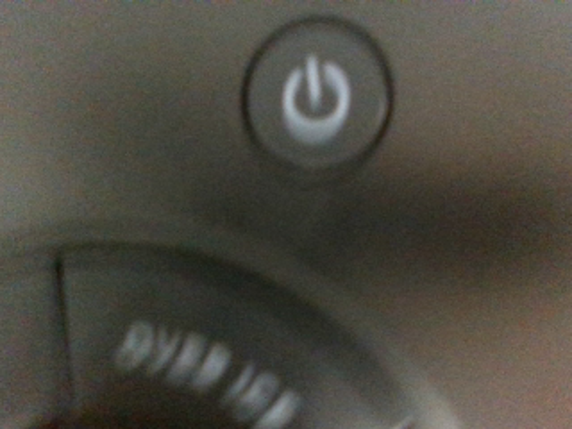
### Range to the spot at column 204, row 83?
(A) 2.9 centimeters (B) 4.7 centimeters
(B)

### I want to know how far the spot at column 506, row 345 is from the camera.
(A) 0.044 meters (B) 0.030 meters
(A)

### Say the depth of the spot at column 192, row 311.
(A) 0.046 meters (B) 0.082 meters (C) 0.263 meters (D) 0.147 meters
(A)

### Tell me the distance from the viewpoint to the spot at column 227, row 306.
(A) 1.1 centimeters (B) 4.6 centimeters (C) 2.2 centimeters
(B)

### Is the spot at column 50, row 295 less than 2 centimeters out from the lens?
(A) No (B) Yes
(A)

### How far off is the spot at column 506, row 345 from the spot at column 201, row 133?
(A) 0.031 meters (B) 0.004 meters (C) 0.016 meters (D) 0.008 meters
(A)

